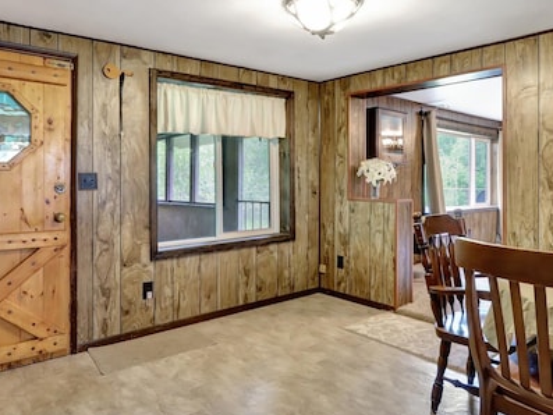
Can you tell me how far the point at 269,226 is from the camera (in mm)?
4772

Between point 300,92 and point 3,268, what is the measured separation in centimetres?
313

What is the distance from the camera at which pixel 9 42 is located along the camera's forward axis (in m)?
2.93

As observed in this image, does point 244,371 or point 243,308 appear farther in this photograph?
point 243,308

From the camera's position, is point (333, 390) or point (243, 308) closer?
point (333, 390)

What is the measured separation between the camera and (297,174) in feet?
15.3

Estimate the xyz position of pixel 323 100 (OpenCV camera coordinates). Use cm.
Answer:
(54, -121, 480)

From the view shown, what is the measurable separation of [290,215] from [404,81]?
5.84ft

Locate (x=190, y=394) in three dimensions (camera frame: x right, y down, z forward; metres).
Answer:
(-0.51, 1.11, 2.70)

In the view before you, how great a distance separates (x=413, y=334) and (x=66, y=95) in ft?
10.7

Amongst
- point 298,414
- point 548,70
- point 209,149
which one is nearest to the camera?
point 298,414

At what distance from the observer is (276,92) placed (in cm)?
441

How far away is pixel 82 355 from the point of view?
10.8ft

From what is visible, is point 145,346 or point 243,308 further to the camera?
point 243,308

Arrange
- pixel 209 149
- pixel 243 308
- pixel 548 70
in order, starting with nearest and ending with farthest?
pixel 548 70, pixel 243 308, pixel 209 149

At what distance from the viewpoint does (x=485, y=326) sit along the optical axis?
6.49 feet

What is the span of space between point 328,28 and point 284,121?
2.02 m

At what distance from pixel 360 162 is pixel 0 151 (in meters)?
3.26

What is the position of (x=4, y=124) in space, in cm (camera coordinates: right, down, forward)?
(-184, -57, 298)

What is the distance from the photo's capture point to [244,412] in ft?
8.15

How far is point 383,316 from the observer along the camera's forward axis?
405 cm

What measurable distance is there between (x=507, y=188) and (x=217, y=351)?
2507 millimetres

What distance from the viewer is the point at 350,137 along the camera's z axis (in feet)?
14.9
